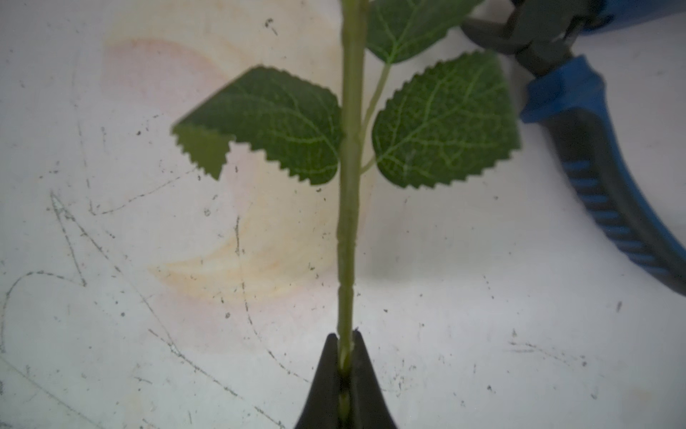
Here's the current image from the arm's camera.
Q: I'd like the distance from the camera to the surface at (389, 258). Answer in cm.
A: 12.0 centimeters or so.
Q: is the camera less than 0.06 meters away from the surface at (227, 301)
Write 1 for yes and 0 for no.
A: 0
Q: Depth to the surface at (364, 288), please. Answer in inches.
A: The depth is 4.8 inches.
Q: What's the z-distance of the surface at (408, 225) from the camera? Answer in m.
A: Depth: 0.117 meters.
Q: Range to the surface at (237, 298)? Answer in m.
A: Maybe 0.129 meters.
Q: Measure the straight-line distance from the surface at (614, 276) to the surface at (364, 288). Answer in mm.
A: About 118 millimeters apart.
